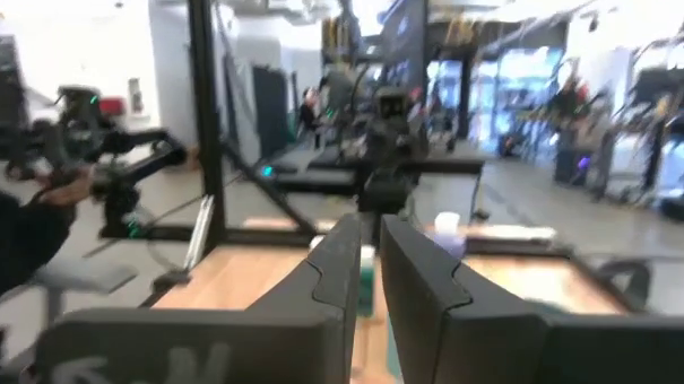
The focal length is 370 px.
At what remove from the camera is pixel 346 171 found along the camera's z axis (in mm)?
1209

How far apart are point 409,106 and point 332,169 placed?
65.7cm

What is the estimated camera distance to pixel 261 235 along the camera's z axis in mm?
810

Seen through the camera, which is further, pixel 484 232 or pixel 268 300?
pixel 484 232

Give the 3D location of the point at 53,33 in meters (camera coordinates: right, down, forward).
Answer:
(-2.976, -1.641, 3.733)

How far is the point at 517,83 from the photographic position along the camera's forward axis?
16.059 feet

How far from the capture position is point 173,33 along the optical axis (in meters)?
3.99

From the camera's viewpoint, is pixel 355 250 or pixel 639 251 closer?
pixel 355 250

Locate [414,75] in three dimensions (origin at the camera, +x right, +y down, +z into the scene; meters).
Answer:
(0.216, -0.351, 1.096)

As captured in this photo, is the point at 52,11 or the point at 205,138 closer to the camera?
the point at 205,138

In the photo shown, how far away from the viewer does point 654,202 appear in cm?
382.4

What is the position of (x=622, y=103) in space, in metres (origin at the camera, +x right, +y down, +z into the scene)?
(3.189, -1.010, 4.133)

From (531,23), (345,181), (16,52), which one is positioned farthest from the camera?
(531,23)

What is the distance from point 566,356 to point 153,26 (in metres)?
4.76

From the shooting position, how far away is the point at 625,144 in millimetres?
4082

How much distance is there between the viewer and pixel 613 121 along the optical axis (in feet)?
13.84

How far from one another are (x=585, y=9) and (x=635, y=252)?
3217mm

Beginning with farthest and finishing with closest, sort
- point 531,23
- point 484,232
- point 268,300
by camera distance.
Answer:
point 531,23
point 484,232
point 268,300

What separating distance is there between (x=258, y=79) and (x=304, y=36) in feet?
2.85

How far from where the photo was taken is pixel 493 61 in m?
4.91

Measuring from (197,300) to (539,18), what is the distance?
544.9 cm

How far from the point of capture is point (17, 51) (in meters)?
3.68

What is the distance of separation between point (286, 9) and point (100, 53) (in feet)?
7.57
